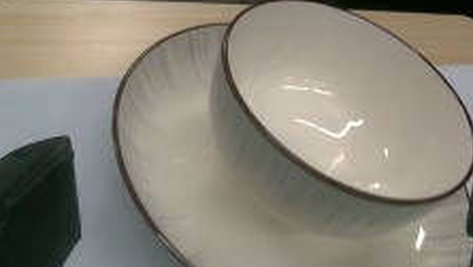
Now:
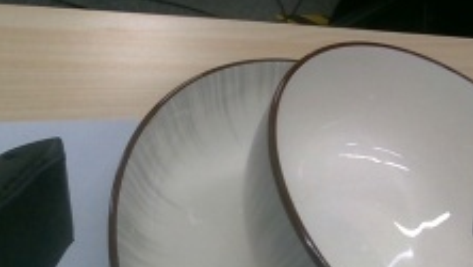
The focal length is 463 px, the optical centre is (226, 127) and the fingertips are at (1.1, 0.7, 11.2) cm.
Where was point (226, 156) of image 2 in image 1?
[196, 98]
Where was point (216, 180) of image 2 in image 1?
[189, 115]
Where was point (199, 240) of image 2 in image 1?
[179, 157]
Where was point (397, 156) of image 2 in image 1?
[323, 86]
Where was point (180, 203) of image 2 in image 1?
[163, 131]
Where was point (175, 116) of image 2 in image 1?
[154, 64]
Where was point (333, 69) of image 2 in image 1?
[268, 19]
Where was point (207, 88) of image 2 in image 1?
[178, 45]
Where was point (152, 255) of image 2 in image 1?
[146, 163]
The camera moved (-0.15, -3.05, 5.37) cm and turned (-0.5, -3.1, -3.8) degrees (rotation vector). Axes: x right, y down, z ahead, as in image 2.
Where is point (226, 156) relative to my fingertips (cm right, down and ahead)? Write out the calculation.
In image 1: (196, 98)
Lens distortion: small
Corrected for the turn = (196, 98) rotated by (0.5, 3.1, 3.8) degrees = (223, 93)
Disparity in y = 93 - 156 = -63 px
Pixels from centre = 93 - 127 = -34 px
Depth = (focal length · move down - pixels from centre · move ahead) / disparity = (463 · (-3.05) - (-34) · 5.37) / (-63) = (-1412.15 - (-182.58)) / (-63) = -1229.57 / (-63) = 19.5 cm
Right of the camera = (x - centre x) · depth / focal length = (226 - 226) · 19.5 / 463 = 0.0 cm
Down from the camera = (y - centre y) · depth / focal length = (156 - 127) · 19.5 / 463 = 1.2 cm
Offset = (right, down, depth) - fingertips = (0.0, 1.2, 19.5) - (1.1, 0.7, 11.2) = (-1.1, 0.5, 8.3) cm
Between the fingers? no
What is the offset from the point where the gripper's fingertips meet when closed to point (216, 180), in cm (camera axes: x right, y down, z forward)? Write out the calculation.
In image 1: (189, 115)
Lens distortion: small
Corrected for the turn = (189, 115) rotated by (0.5, 3.1, 3.8) degrees = (215, 109)
Disparity in y = 109 - 180 = -71 px
Pixels from centre = 109 - 127 = -18 px
Depth = (focal length · move down - pixels from centre · move ahead) / disparity = (463 · (-3.05) - (-18) · 5.37) / (-71) = (-1412.15 - (-96.66)) / (-71) = -1315.49 / (-71) = 18.5 cm
Right of the camera = (x - centre x) · depth / focal length = (216 - 226) · 18.5 / 463 = -0.4 cm
Down from the camera = (y - centre y) · depth / focal length = (180 - 127) · 18.5 / 463 = 2.1 cm
Offset = (right, down, depth) - fingertips = (-0.4, 2.1, 18.5) - (1.1, 0.7, 11.2) = (-1.5, 1.4, 7.3) cm
Between the fingers? no
